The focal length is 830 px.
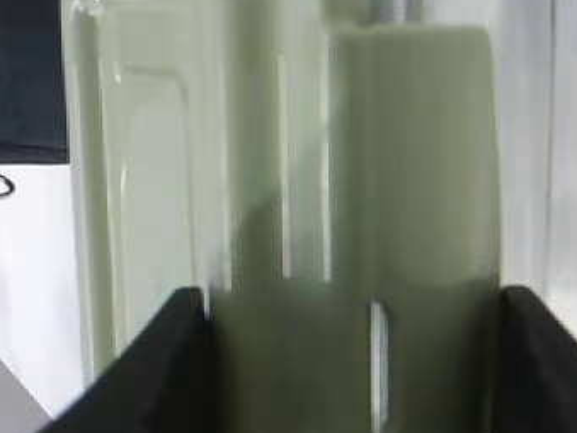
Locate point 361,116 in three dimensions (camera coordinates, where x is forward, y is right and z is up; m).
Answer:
(0.095, 0.008, 0.011)

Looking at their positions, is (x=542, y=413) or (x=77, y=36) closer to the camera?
(x=542, y=413)

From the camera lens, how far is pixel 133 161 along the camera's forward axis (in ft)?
0.48

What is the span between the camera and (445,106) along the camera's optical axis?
0.10 metres

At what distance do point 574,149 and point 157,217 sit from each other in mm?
99

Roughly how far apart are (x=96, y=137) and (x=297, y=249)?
0.07 m

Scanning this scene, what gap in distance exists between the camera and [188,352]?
100 millimetres

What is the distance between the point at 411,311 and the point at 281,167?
2.3 centimetres

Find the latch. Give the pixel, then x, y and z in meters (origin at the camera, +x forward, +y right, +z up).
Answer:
(353, 299), at (0.099, 0.008, -0.010)

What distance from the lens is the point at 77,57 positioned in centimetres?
15.8

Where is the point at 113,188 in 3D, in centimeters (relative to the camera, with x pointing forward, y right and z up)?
(15.7, -3.2, 0.5)

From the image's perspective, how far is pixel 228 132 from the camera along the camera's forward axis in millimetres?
104

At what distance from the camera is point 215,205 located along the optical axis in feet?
0.35

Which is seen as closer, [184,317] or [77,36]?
[184,317]

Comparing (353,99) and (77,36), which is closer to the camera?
(353,99)

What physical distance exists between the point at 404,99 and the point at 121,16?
64 mm

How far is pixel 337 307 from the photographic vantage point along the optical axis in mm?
100

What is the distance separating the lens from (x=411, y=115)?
96 millimetres
